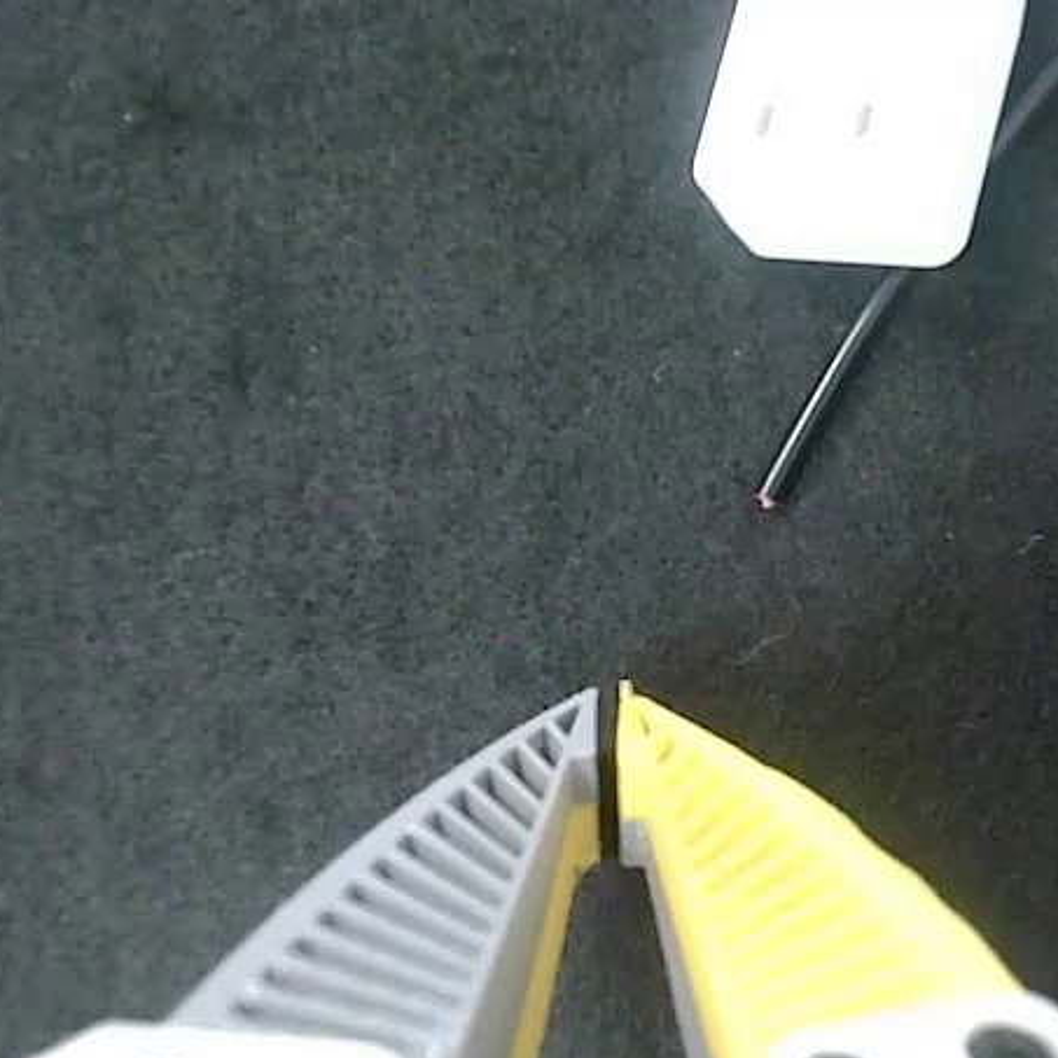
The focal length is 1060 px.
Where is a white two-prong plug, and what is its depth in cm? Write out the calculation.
Pixel: (846, 138)
Edge pixels: (706, 118), (993, 135)
Span in pixels = sqrt((993 - 706)^2 + (135 - 118)^2) = 288 px
True span: about 3.3 cm
Depth = focal length * true span / span in pixels = 1060 * 3.3 / 288 = 12.1 cm
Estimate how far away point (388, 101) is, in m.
0.142
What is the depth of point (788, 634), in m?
0.135
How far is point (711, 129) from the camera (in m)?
0.125
